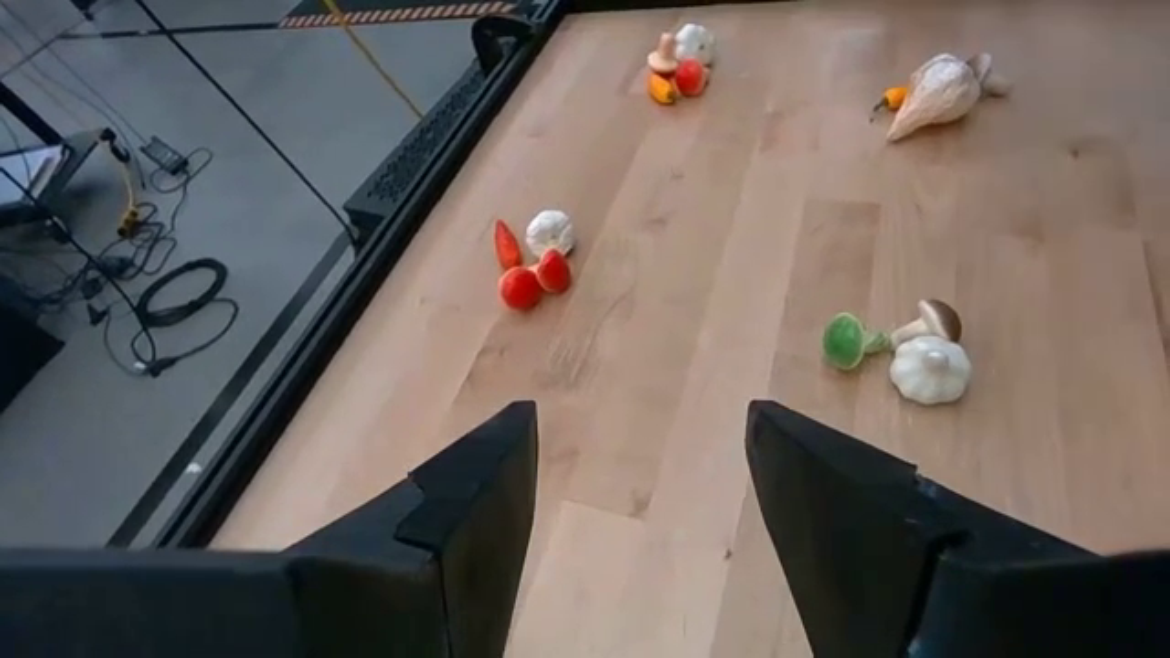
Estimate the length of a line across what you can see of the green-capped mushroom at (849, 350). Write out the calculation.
Physical size ≈ 2.6 cm
Endpoints: (840, 367), (864, 327)
Apparent size = √((864 − 840)² + (367 − 327)²) = 47 px
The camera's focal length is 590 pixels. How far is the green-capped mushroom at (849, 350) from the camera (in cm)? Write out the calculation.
Depth = focal length × physical size / apparent size = 590 × 2.6 / 47 = 32.6 cm
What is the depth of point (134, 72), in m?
3.542
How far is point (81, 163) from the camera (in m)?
2.755
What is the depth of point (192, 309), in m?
2.015
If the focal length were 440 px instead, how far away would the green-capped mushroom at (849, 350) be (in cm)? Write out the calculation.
Depth = focal length × physical size / apparent size = 440 × 2.6 / 47 = 24.3 cm
